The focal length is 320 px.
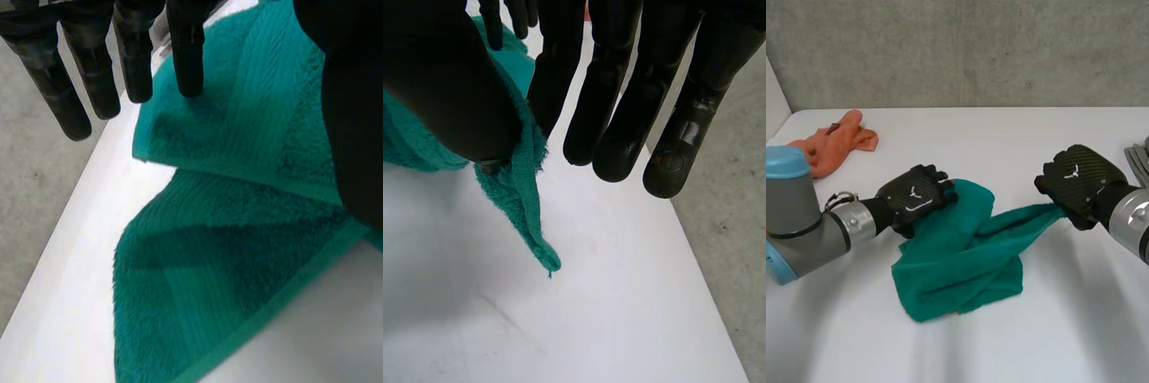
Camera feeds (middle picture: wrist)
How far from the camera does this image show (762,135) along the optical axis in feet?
1.941

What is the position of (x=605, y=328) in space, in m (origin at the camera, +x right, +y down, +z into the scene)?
(0.034, 0.150, 0.344)

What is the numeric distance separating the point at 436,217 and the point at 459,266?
1.74 inches

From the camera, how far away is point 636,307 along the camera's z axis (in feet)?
1.330

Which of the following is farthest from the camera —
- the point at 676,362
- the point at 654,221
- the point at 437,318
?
the point at 654,221

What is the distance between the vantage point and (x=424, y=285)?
22.0 centimetres

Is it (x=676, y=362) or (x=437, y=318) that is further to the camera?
(x=676, y=362)

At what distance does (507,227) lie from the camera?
0.987ft

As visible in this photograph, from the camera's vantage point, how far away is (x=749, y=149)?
0.605 meters

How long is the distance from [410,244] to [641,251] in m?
0.341

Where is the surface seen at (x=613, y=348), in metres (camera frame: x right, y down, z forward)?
(0.042, 0.169, 0.339)

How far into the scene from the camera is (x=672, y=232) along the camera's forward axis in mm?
615

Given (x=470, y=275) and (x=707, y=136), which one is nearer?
(x=470, y=275)

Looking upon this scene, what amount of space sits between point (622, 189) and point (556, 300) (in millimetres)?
262

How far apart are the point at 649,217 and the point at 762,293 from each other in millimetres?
255

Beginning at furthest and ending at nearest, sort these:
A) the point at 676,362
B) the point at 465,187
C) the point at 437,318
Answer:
the point at 676,362, the point at 465,187, the point at 437,318

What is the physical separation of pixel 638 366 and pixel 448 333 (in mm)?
235

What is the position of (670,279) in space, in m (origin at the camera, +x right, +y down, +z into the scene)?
(0.157, 0.144, 0.517)

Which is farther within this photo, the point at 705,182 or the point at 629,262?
the point at 705,182

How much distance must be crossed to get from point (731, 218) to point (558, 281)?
441 mm

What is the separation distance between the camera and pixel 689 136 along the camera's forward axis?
0.373 ft

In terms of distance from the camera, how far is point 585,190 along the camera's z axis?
0.435 meters

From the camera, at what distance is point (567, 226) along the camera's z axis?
0.370 meters
